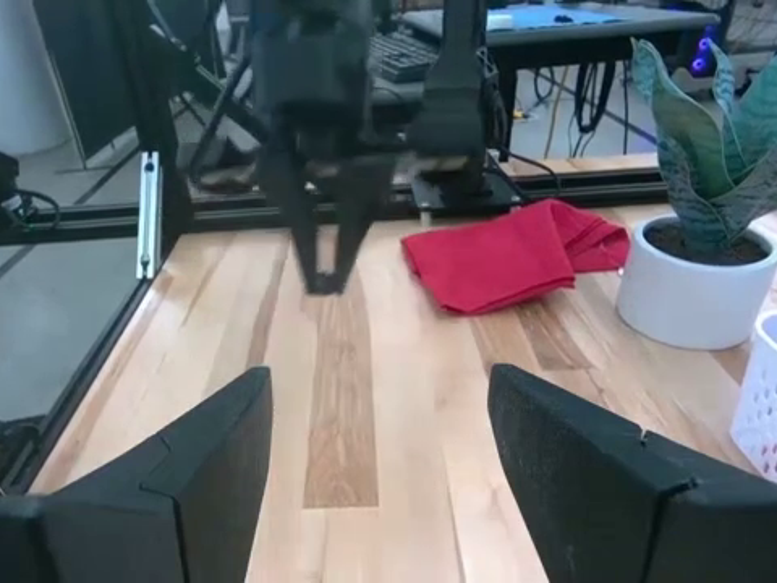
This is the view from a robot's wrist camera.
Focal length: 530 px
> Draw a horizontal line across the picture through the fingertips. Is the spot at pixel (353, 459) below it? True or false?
True.
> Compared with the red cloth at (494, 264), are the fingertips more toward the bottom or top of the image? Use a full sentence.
The fingertips are nearer the bottom of the image than the red cloth at (494, 264).
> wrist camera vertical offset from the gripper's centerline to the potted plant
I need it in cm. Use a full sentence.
In the wrist camera image, the vertical offset of the potted plant from the gripper's pointing line is 1.3cm up.
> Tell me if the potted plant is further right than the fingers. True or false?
true
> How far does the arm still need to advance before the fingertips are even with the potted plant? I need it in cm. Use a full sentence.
To be level with the potted plant, the gripper must still advance 28.5cm.
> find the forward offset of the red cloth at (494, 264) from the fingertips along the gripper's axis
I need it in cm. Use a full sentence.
The approach-axis offset between the TCP and the red cloth is 38.9cm.
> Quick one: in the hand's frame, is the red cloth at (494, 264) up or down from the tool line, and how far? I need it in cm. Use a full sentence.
In the gripper's own frame, the vertical correction needed to align with the red cloth at (494, 264) is 9.6cm down.
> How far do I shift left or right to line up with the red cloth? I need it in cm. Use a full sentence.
The left/right displacement of the red cloth relative to the tool tip is 14.5cm to the right.
